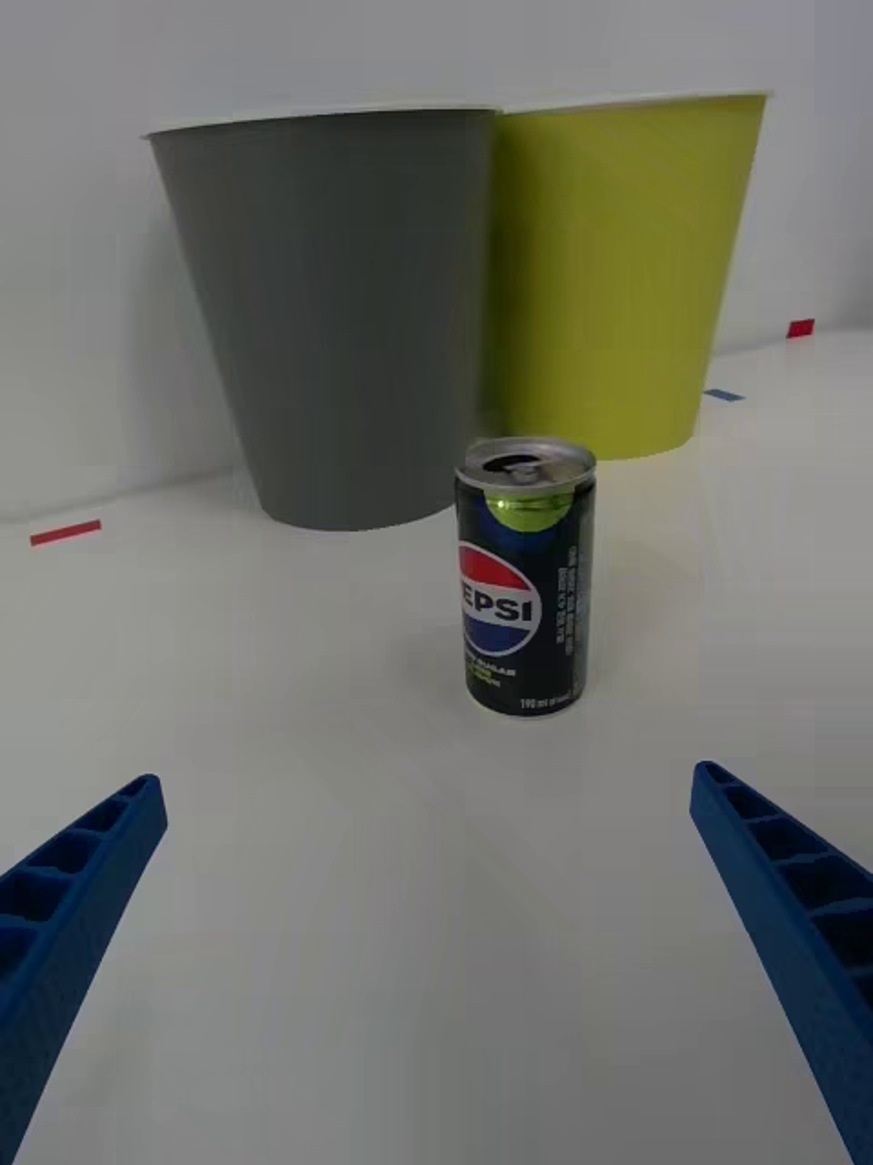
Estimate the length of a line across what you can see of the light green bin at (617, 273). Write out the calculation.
Actual size ≈ 22.9 cm
Edges: (612, 460), (630, 103)
Apparent size = √((630 - 612)² + (460 - 103)²) = 357 px
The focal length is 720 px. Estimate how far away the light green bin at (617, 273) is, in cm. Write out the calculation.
Depth = focal length × actual size / apparent size = 720 × 22.9 / 357 = 46.2 cm
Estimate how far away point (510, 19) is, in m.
0.533
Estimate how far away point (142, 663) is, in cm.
35.2
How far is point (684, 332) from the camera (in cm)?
50.5
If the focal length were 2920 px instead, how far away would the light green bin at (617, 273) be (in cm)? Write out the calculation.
Depth = focal length × actual size / apparent size = 2920 × 22.9 / 357 = 187.3 cm
